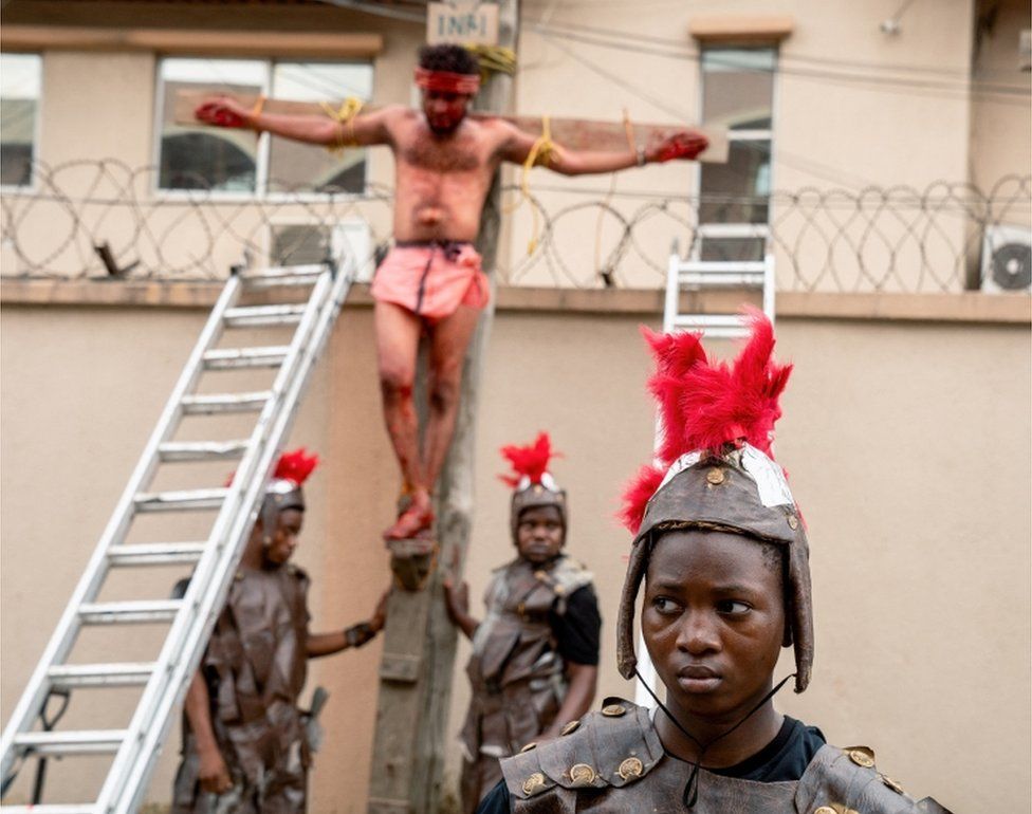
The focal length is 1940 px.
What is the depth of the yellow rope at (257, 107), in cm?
780.9
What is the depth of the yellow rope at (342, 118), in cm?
773.8
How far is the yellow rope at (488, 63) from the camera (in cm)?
792.2
